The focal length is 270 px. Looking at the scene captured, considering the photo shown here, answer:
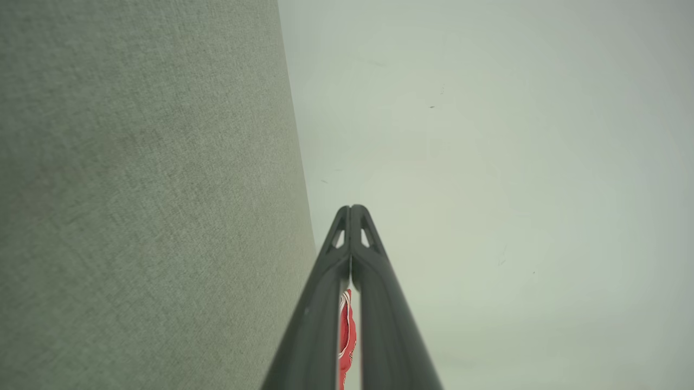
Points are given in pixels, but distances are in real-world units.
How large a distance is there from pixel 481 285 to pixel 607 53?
0.549 m

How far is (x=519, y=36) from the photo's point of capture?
41.9 centimetres

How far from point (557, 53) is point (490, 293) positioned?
560 millimetres

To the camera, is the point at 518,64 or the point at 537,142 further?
the point at 537,142

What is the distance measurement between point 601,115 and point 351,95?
0.459 meters

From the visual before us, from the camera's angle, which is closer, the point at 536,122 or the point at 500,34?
the point at 500,34

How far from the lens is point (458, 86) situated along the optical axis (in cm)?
46.1

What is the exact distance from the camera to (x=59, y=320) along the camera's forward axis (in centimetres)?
11.6

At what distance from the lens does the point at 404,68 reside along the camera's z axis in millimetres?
458

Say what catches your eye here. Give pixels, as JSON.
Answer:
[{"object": "garment", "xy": [347, 335]}]

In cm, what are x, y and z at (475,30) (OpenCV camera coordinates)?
(20.8, -28.9, 42.2)

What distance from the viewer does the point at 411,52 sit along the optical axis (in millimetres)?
446

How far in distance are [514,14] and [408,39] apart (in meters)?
0.170

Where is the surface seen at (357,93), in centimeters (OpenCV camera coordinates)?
(1.7, -21.0, 48.6)

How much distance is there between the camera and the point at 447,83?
1.513 ft

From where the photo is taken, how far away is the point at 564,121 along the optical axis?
0.470m

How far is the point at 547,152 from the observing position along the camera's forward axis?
50.0 cm
